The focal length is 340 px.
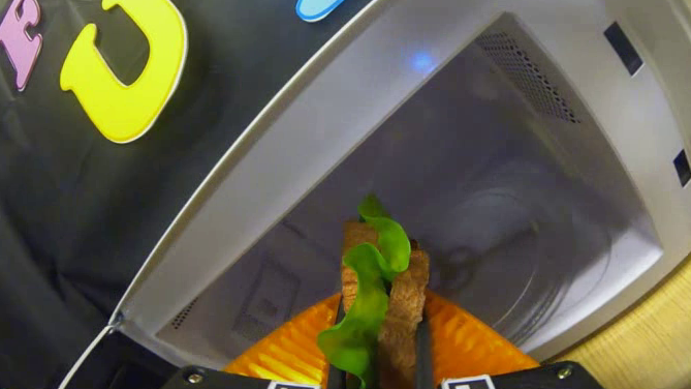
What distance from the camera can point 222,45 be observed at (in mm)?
406

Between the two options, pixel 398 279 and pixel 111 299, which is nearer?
pixel 398 279

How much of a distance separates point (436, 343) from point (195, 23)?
51.7 cm

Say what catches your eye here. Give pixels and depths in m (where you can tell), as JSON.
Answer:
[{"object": "sandwich", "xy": [389, 313], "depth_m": 0.112}, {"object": "round glass plate", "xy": [529, 262]}, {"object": "microwave", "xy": [644, 13]}]

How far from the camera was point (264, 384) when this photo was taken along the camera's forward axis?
0.244 ft

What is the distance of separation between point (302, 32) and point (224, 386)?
0.438 m

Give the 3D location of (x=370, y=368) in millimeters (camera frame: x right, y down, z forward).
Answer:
(6, 65, 95)

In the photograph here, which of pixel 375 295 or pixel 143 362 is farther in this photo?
pixel 143 362

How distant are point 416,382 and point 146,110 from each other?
53.7 centimetres

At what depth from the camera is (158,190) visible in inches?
19.55

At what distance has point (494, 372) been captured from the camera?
0.263 ft

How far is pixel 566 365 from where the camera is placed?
0.216ft

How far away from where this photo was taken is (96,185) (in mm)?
498

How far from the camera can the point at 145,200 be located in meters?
0.504

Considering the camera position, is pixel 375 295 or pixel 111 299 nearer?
pixel 375 295

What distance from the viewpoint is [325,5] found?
1.223 feet

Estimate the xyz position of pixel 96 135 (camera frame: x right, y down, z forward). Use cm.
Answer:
(-45.7, -10.2, 47.3)

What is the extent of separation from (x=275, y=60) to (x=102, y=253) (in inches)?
20.95
